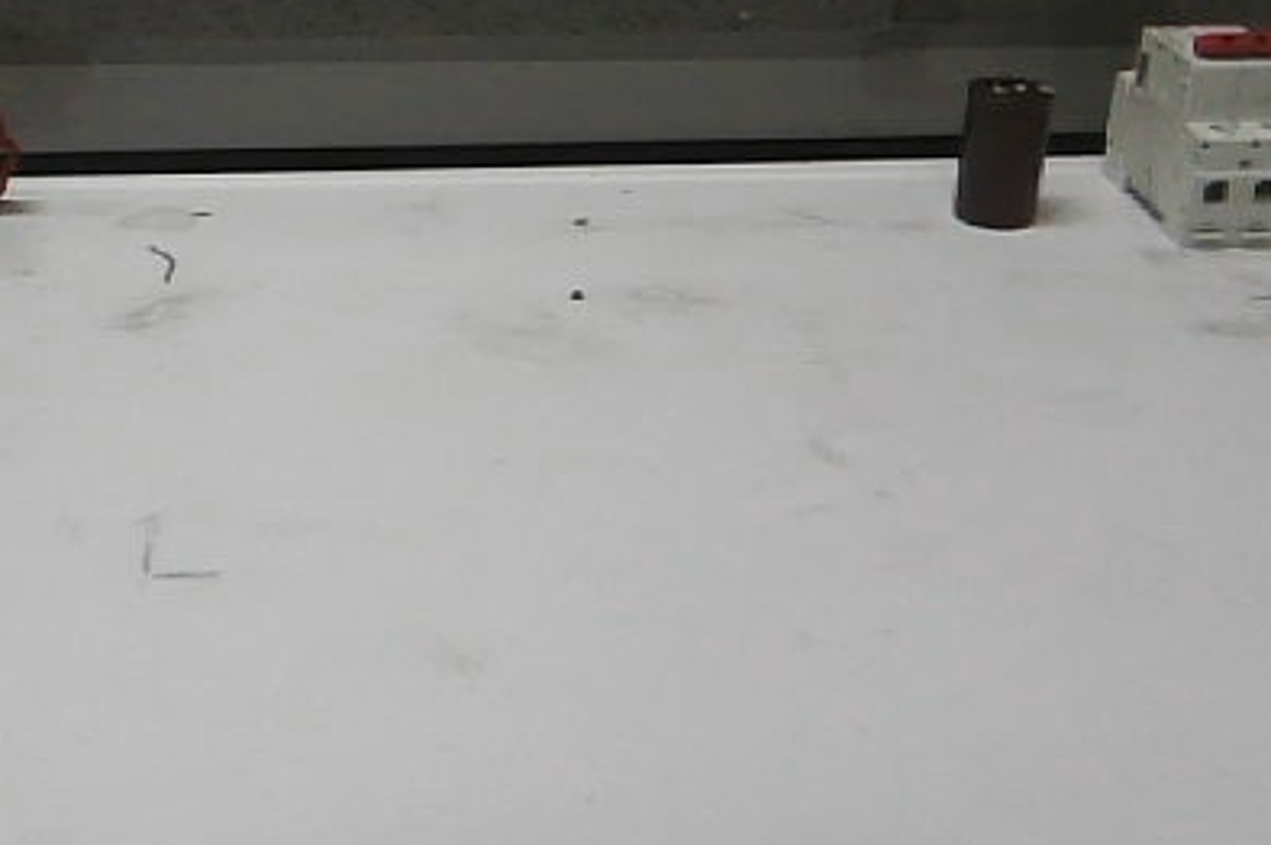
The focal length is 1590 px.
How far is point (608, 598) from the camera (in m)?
0.393
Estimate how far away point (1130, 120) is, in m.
0.608
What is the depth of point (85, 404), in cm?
48.4
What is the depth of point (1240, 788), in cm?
33.0
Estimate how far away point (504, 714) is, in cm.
35.5
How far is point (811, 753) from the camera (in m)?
0.342
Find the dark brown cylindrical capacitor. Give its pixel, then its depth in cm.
(1004, 124), 57.5 cm
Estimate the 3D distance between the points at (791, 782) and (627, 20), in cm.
36.1
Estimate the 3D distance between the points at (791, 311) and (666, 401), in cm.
7.6
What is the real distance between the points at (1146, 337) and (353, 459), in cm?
26.3
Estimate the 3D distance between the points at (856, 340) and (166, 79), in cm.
30.4
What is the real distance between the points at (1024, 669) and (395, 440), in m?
0.186
